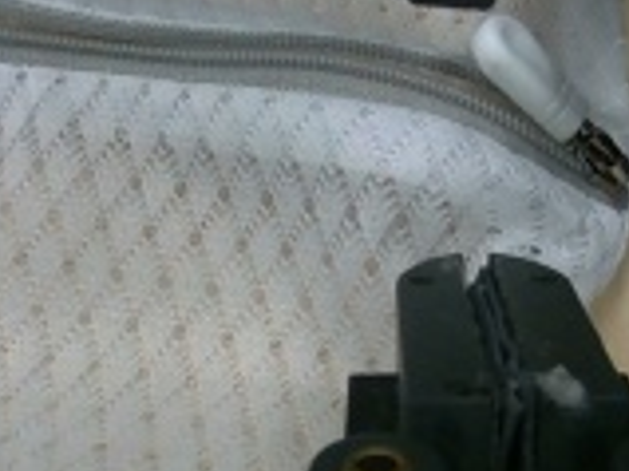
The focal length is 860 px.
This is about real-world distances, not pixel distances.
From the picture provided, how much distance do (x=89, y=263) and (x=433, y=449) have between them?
77 mm

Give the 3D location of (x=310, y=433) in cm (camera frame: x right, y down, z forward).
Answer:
(0.0, 2.7, 11.6)

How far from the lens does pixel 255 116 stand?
14.4cm

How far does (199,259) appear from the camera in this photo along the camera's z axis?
13.2cm

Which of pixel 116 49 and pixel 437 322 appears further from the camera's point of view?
pixel 116 49

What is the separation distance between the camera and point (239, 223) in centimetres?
13.4

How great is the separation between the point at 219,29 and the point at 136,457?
76mm

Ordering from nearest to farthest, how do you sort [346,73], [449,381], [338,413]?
[449,381], [338,413], [346,73]

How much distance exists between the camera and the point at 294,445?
0.115 m

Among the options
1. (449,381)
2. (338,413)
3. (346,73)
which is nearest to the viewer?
(449,381)

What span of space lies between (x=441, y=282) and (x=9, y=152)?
8.5cm

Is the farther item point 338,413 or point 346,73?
point 346,73

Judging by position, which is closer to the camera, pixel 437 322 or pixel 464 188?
pixel 437 322

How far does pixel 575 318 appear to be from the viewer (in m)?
0.079

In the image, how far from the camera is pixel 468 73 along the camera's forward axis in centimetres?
14.0

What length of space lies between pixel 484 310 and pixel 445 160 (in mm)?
56

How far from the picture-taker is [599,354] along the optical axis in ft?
0.238

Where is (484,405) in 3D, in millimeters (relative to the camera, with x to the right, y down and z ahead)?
(14, 14, 68)

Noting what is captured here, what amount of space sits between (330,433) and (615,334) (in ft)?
0.143

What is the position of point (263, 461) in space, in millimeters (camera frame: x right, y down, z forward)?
(-7, 30, 114)

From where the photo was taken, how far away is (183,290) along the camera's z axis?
129 mm

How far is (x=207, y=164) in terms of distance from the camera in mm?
140

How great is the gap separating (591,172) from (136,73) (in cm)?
7.7
